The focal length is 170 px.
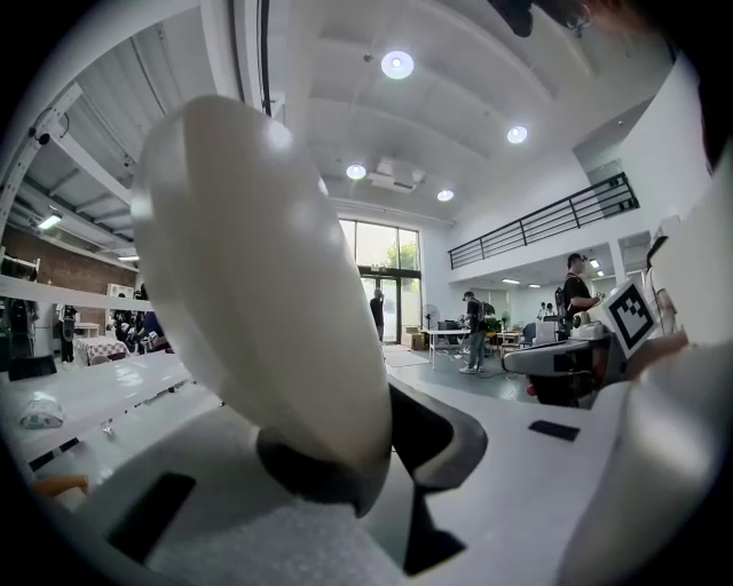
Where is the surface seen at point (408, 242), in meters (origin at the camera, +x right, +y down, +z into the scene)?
(1.679, -1.982, 6.765)

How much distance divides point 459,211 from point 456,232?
0.94 meters

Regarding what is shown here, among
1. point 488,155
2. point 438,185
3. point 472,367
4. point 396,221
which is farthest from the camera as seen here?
point 396,221

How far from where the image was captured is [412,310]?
6.33m

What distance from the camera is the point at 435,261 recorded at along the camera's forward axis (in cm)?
664.3

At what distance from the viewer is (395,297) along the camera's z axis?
6240mm

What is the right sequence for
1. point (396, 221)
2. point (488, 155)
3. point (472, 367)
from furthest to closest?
point (396, 221) > point (488, 155) > point (472, 367)

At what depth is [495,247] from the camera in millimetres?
4835

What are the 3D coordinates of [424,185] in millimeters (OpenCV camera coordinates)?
(2030, -3714, 5408)

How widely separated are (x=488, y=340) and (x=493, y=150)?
19.200 ft

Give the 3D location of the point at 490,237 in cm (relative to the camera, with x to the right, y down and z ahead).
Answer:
(419.8, -181.3, 500.5)

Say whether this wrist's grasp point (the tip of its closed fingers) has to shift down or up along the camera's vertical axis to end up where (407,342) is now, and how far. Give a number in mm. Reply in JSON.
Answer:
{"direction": "down", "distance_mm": 1673}

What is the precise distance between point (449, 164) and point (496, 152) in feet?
4.99

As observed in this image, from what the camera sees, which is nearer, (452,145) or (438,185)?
(452,145)

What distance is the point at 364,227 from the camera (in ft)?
20.74

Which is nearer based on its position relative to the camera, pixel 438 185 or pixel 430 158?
pixel 430 158

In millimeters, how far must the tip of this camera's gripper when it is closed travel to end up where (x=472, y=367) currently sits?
3608

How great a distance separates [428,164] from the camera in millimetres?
4586

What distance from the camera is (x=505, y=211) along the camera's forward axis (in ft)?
14.36

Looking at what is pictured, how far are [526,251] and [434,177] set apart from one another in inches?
145.94

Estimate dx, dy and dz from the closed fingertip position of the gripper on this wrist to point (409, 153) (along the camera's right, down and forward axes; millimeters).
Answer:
(1273, -4182, 4223)

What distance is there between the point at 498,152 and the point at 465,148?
3.518ft

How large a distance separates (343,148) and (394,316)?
18.729 feet

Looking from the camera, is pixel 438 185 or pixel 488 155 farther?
pixel 438 185

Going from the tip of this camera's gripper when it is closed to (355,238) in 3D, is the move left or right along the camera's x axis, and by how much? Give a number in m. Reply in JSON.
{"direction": "left", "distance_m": 0.415}

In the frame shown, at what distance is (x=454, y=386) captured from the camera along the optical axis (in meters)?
2.32

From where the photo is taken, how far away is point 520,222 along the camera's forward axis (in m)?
3.87
